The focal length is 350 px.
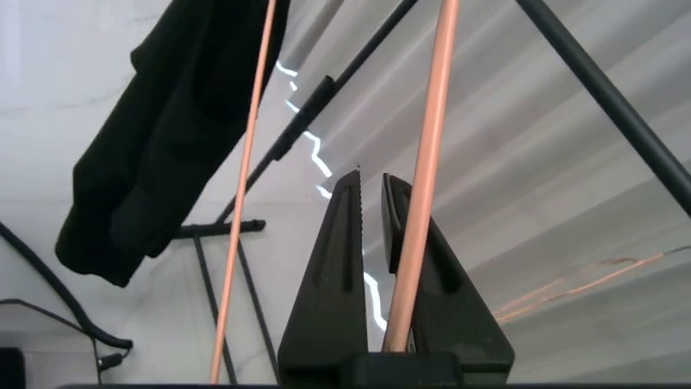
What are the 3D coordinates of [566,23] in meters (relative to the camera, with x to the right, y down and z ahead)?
(0.615, -0.473, 0.957)

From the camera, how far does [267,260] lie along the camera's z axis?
1297 millimetres

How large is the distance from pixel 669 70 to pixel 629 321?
61.1 cm

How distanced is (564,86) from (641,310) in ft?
1.992

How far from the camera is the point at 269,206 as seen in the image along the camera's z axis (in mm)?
1437

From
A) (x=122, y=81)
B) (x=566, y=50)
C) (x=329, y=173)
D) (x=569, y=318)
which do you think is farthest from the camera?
(x=329, y=173)

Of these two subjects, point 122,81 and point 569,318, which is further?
point 122,81

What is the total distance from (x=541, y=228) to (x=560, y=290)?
177mm

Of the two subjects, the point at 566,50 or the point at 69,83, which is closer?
the point at 566,50

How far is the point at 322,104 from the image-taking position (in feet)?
2.715

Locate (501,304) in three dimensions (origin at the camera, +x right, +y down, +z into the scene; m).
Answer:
(0.491, 0.344, 1.085)

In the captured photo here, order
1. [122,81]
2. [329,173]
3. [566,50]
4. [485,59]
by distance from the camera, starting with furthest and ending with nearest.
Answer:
1. [329,173]
2. [122,81]
3. [485,59]
4. [566,50]

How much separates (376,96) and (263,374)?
1115mm

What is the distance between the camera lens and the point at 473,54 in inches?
45.33

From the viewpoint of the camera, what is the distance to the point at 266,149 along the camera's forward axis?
5.214 ft

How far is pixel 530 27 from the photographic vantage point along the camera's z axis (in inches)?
40.30

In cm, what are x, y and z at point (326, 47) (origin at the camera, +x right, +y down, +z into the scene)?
(-8.8, -72.3, 171.5)

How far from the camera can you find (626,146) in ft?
2.831

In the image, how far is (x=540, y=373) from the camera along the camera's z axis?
998mm

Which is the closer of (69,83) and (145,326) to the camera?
(145,326)

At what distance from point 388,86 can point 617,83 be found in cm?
76.8

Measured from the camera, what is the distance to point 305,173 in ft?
5.454

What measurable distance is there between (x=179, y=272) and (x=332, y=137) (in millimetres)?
902
